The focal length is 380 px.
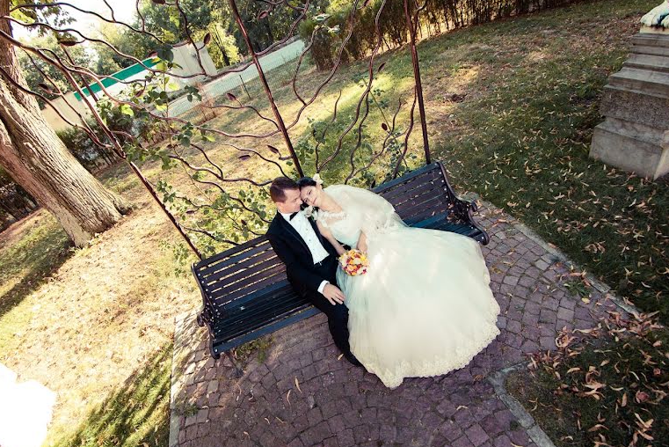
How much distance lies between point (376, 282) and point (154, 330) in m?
3.44

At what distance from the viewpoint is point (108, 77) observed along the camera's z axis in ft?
11.1

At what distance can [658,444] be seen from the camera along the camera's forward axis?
2.67 meters

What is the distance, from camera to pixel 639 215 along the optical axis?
4.25 meters

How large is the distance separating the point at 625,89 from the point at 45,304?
907 centimetres

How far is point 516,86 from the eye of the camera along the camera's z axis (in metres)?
7.71

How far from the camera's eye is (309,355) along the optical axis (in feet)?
13.2

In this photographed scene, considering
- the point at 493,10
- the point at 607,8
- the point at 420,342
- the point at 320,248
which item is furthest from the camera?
the point at 493,10

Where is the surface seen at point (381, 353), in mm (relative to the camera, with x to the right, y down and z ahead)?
(400, 1104, 3235)

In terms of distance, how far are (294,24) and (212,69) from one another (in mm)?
30396

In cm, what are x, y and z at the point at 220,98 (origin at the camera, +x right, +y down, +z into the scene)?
(-540, -590, 1796)

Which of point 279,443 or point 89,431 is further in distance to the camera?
point 89,431

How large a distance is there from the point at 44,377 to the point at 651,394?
6.66 m

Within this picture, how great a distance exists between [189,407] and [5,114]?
6.10m

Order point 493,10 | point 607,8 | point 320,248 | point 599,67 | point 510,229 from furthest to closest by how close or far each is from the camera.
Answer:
point 493,10 > point 607,8 > point 599,67 > point 510,229 > point 320,248

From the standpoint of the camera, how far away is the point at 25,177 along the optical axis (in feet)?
22.9

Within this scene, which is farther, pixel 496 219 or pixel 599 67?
pixel 599 67

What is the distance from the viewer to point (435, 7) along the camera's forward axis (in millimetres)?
13523

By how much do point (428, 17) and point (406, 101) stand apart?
6.98 m

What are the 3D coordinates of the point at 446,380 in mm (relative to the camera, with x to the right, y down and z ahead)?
(997, 1396, 3370)

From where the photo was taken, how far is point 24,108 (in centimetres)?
681

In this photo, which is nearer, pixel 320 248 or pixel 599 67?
pixel 320 248

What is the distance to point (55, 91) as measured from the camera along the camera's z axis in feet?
10.6
